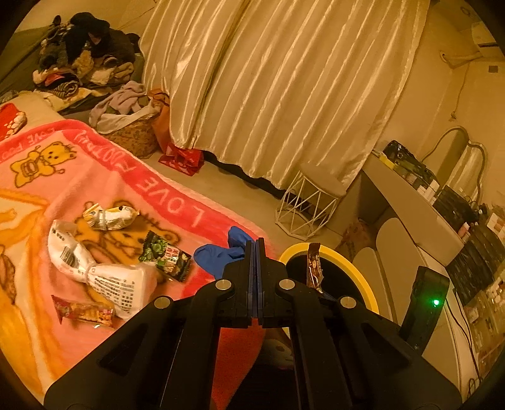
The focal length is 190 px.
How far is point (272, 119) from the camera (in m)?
1.279
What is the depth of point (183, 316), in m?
0.065
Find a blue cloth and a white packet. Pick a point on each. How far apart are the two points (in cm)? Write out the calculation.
Blue cloth: pixel (211, 258), depth ≈ 14.0 cm
White packet: pixel (128, 286), depth ≈ 16.6 cm
Offset across the image ≈ 11.6 cm
Depth offset = 16.6 - 14.0 = 2.6 cm
Total distance = √(offset across the image² + depth offset²) = √(11.6² + 2.6²) = 11.9 cm
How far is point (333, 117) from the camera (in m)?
1.217
